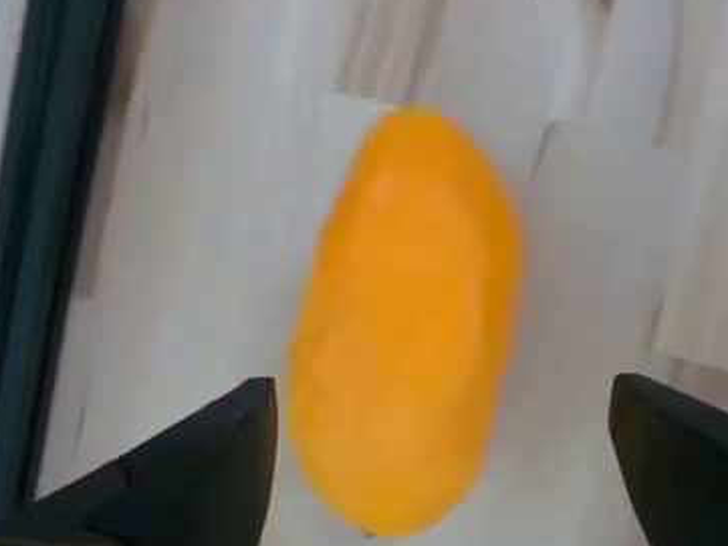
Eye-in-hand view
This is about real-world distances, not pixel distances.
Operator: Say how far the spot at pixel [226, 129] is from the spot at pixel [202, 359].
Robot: about 7.7 centimeters
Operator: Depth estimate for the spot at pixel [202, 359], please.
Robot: about 22.1 centimeters
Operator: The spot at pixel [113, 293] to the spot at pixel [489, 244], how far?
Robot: about 13.0 centimeters
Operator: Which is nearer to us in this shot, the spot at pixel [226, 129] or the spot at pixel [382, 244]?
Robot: the spot at pixel [382, 244]
